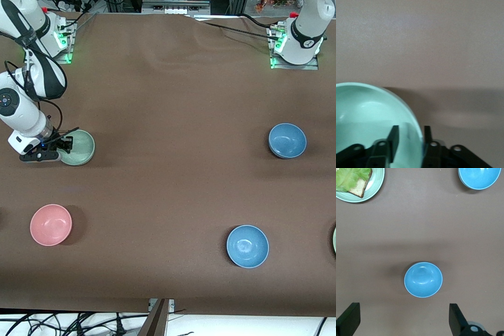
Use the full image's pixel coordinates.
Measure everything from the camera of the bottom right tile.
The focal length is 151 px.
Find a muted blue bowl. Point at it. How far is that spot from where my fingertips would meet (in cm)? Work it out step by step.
Where the fingertips would meet: pixel (405, 306), depth ≈ 16.4 cm
Muted blue bowl: pixel (423, 279), depth ≈ 57.1 cm
Ahead = object depth − fingertip depth = 57.1 − 16.4 = 40.7 cm
Right of the fingertips ≈ 4.3 cm
Down from the fingertips ≈ 5.3 cm
Straight-line distance = √(ahead² + right² + down²) = √(40.7² + 4.3² + 5.3²) = 41.3 cm
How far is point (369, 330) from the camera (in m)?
0.618
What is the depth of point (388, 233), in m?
0.529
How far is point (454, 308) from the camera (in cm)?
13.6
